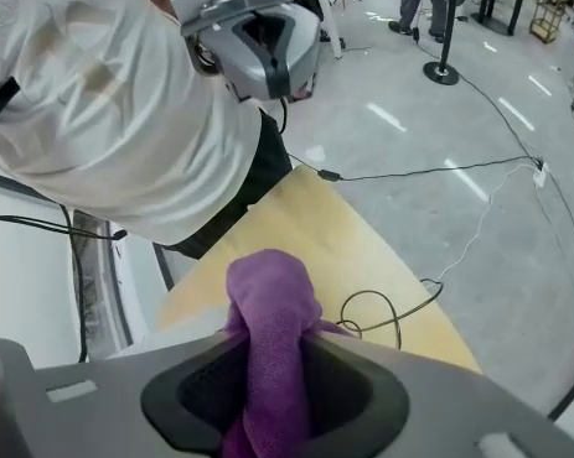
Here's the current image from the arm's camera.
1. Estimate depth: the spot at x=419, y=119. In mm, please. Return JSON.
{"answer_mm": 1022}
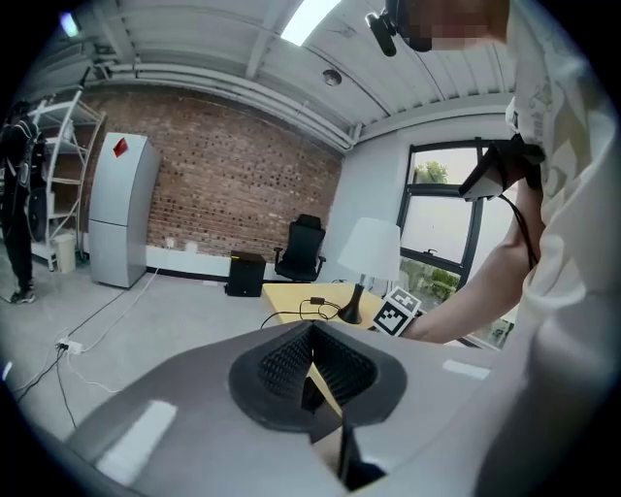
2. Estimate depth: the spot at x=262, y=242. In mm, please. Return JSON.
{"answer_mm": 2094}
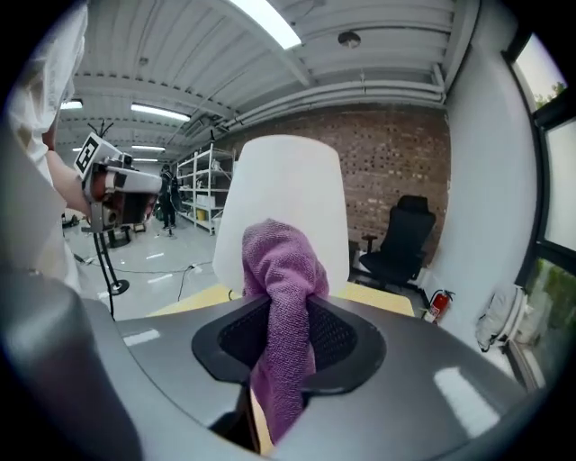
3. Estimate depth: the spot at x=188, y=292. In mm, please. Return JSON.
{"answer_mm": 1140}
